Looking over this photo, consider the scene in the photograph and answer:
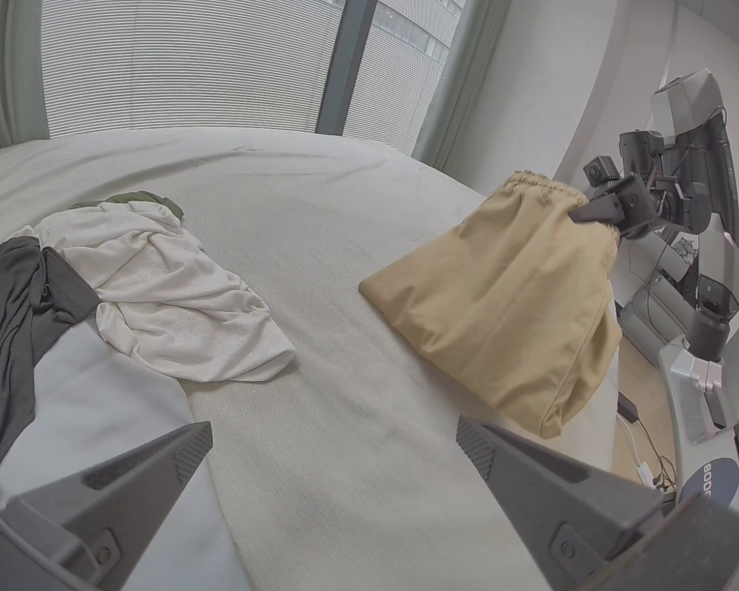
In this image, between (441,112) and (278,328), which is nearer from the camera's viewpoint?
(278,328)

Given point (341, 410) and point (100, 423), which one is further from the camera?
point (341, 410)

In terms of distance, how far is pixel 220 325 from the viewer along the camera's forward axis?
0.645ft

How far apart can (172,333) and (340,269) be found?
0.707ft

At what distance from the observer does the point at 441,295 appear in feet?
0.90

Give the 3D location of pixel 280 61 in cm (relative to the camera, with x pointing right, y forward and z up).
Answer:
(-37.9, 93.7, 111.6)

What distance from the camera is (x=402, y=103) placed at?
147.6 cm

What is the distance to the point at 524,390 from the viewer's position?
7.57 inches

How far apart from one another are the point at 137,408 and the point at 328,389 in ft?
0.47

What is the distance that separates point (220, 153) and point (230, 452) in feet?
2.14

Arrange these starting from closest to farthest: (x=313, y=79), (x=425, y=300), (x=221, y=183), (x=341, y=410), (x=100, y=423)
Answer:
(x=100, y=423) < (x=341, y=410) < (x=425, y=300) < (x=221, y=183) < (x=313, y=79)

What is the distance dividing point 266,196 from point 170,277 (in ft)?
0.98

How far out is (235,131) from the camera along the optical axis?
768 mm

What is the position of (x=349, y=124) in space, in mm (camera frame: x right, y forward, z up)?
(-88, 1365, 992)

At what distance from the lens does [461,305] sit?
25.1 cm

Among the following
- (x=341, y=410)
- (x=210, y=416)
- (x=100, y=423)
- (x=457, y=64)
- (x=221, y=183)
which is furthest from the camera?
(x=457, y=64)

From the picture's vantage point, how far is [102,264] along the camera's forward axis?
14.9cm

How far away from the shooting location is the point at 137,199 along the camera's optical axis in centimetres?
24.5

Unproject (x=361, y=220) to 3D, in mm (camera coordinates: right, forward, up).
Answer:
(-12, 468, 136)

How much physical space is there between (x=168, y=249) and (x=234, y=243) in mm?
112

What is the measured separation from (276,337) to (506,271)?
213 millimetres

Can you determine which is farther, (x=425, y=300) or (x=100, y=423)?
(x=425, y=300)

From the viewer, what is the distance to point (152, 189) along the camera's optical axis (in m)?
0.33
